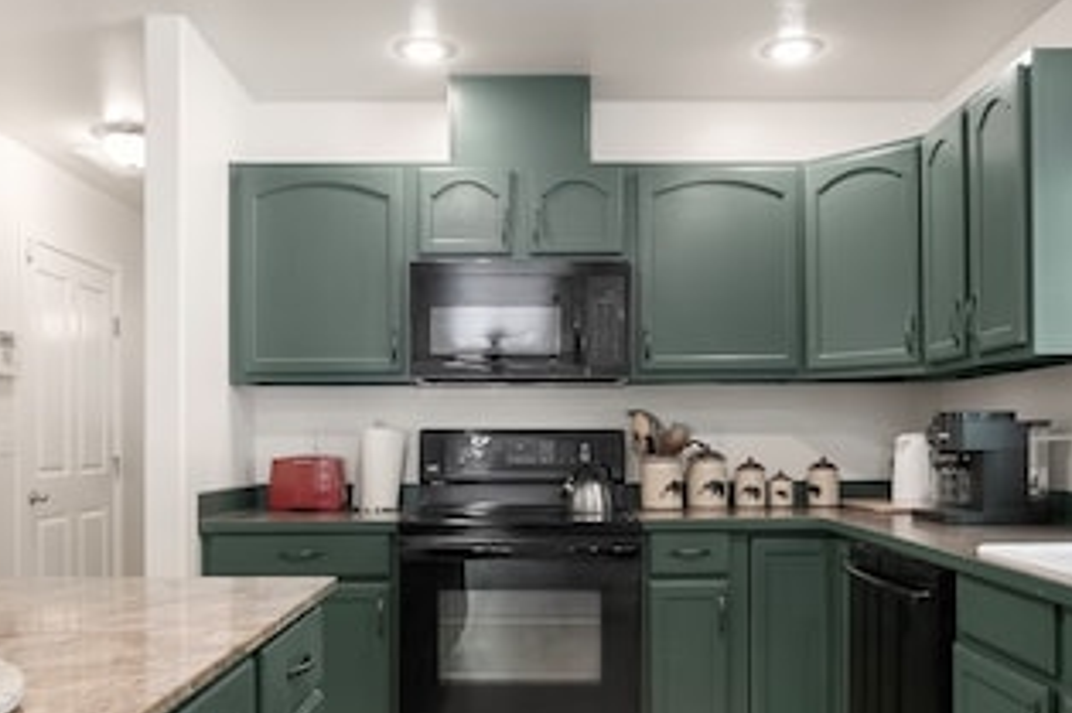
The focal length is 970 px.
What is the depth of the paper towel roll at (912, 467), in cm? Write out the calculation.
Endpoints: (913, 432), (911, 511)
Actual span ≈ 28.0 cm
Apparent span = √((913 - 911)² + (511 - 432)²) = 79 px
Distance = focal length · actual span / apparent span = 970 · 28.0 / 79 = 343.8 cm
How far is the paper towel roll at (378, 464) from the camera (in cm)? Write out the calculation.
Endpoints: (384, 424), (377, 514)
Actual span ≈ 33.6 cm
Apparent span = √((384 - 377)² + (514 - 424)²) = 90 px
Distance = focal length · actual span / apparent span = 970 · 33.6 / 90 = 362.1 cm
